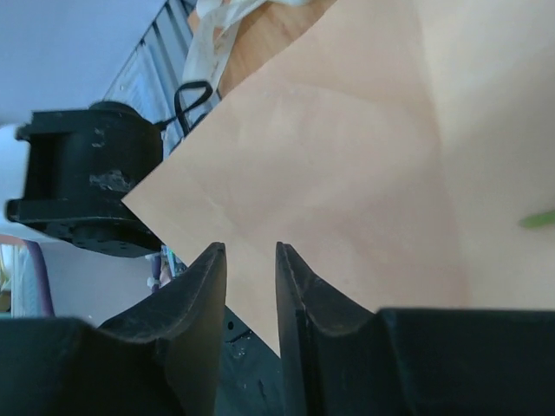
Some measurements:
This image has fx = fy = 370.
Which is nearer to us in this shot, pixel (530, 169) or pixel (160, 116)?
Pixel (530, 169).
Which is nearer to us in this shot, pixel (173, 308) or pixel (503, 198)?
Pixel (173, 308).
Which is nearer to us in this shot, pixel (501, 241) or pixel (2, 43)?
Pixel (501, 241).
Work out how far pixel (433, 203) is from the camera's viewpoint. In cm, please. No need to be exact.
Roughly 21 centimetres.
